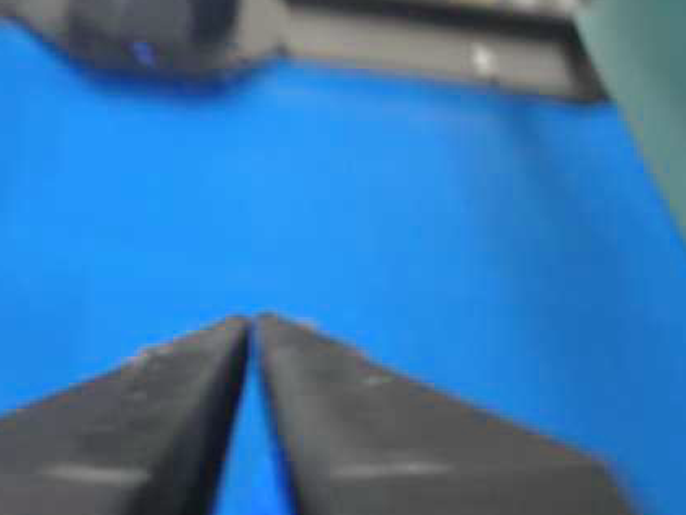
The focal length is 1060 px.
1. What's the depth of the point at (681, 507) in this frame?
49.5 cm.
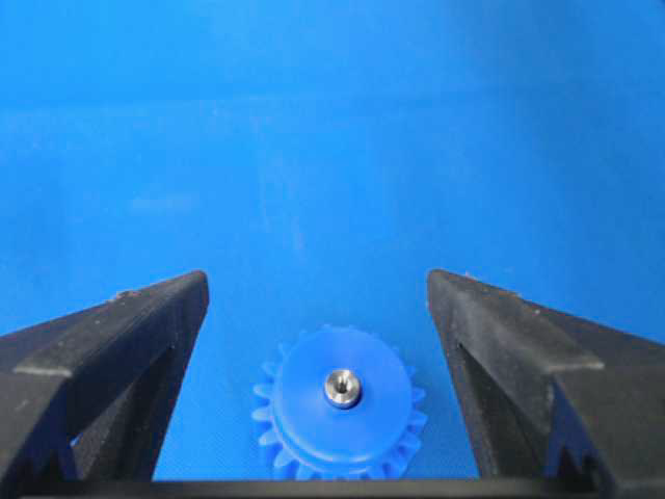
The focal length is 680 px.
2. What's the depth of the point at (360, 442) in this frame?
22.4 cm.
